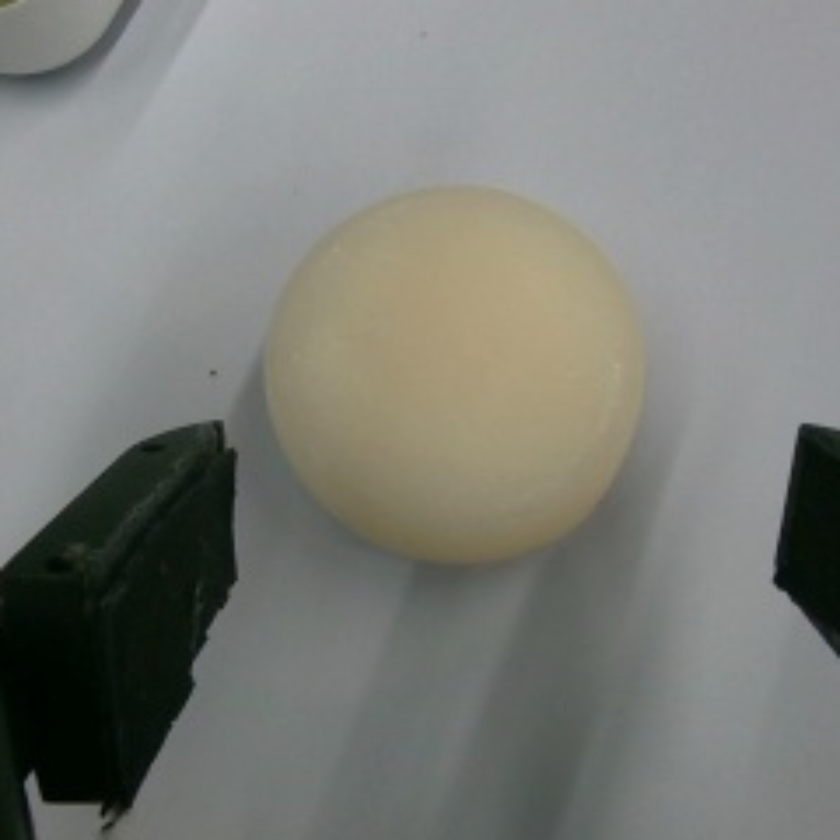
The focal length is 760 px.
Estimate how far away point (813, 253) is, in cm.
16.5
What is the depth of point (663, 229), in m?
0.168
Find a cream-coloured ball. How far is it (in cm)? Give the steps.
Location: (460, 365)
Edge pixels: (287, 288), (621, 456)
Size in the image = sqrt((621 - 287)**2 + (456 - 288)**2) = 374 px
Physical size ~ 6.2 cm
Depth = focal length * physical size / size in the image = 760 * 6.2 / 374 = 12.6 cm
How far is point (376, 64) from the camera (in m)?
0.182
